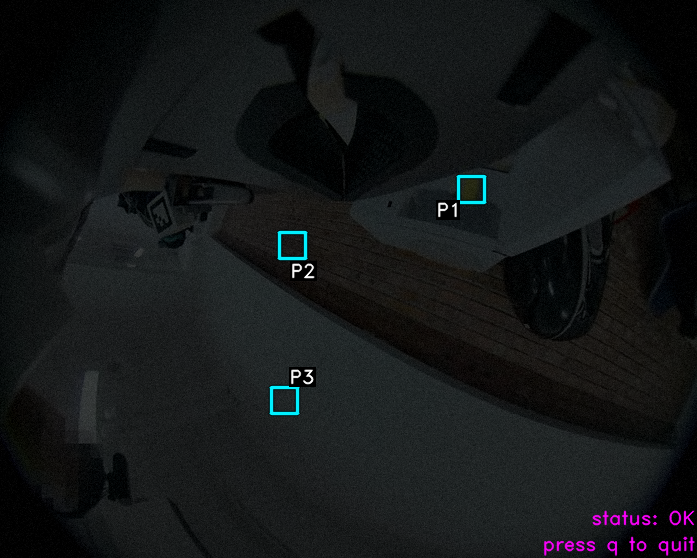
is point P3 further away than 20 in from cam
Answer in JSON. {"answer": true}
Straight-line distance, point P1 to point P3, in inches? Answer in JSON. {"answer_in": 53.6}
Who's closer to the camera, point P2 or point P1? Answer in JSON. {"answer": "point P1"}
